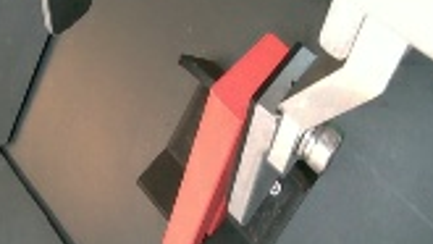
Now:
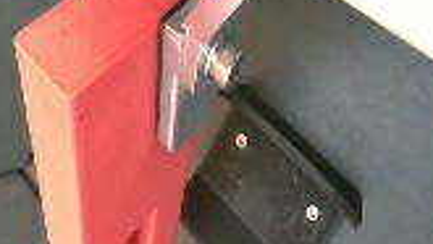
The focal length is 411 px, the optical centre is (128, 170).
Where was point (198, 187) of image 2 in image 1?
[166, 162]
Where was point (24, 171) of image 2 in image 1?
[6, 150]
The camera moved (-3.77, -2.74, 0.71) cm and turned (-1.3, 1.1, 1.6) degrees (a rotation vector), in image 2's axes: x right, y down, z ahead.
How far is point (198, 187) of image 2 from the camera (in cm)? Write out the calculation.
Match in image 1: (166, 162)
Lens distortion: small
With the camera's turn undone = (166, 162) rotated by (1.3, -1.1, -1.6) degrees = (158, 152)
Disparity in x = 158 - 198 = -40 px
Pixels from centre = 158 - 128 = 30 px
Depth = (focal length × move right - pixels from centre × move ahead) / disparity = (411 × (-3.77) - 30 × 0.71) / (-40) = (-1549.47 - 21.3) / (-40) = -1570.77 / (-40) = 39.3 cm
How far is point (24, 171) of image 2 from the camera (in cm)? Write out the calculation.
Match in image 1: (6, 150)
Lens distortion: small, but non-square pixels can throw off triangulation
Estimated depth ≈ 51.2 cm
